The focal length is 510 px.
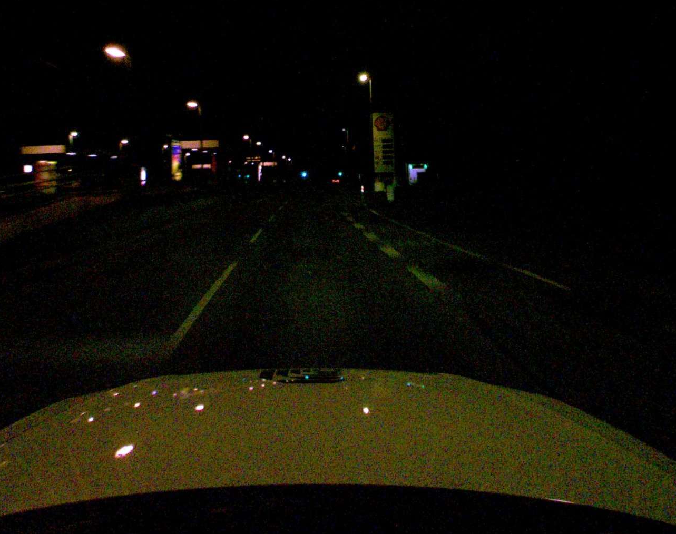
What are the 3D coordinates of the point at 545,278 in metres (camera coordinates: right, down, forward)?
(2.73, 0.12, 7.15)

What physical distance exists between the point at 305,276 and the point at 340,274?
0.53m

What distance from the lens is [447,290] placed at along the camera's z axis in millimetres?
6786

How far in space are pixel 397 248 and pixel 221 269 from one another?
3.89m

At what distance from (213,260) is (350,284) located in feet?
10.8

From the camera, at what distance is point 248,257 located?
380 inches

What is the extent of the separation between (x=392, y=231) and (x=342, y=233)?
1375 millimetres

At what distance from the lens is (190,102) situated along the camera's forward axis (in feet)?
75.9

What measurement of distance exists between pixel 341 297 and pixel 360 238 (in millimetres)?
6334

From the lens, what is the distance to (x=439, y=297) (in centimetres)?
642

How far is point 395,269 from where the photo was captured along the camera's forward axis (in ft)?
27.0

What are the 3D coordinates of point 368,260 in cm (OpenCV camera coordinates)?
(53, -12, 918)

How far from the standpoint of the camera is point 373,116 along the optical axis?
3756 cm

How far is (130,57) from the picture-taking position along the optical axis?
13.4m

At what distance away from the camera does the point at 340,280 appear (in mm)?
7440

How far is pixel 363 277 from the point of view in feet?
25.0

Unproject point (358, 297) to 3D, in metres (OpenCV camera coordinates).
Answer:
(0.24, 0.36, 6.53)
